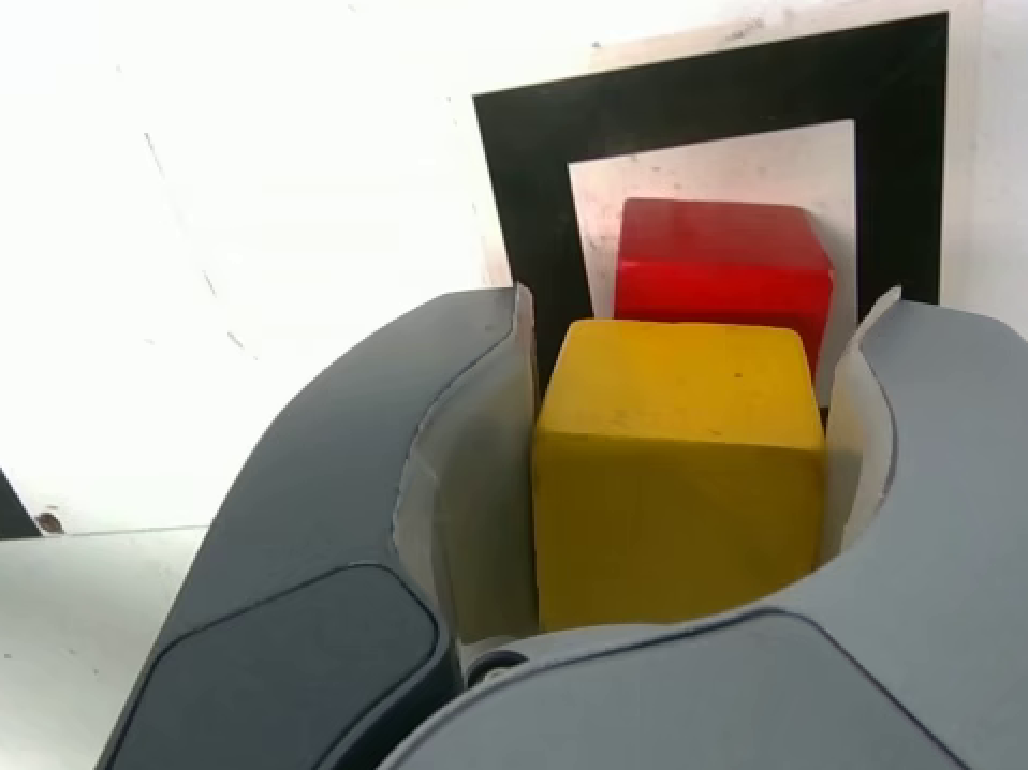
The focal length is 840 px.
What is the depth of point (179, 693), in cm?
6.5
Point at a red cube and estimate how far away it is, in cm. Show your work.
Location: (726, 262)
Opposite edges: (616, 251), (835, 295)
Size in pixels = sqrt((835 - 616)^2 + (295 - 251)^2) = 223 px
True size ≈ 4.1 cm
Distance from the camera = focal length * true size / size in pixels = 840 * 4.1 / 223 = 15.4 cm
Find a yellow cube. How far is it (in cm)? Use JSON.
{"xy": [677, 470], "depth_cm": 11.3}
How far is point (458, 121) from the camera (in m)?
0.185
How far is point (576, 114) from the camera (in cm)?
18.1
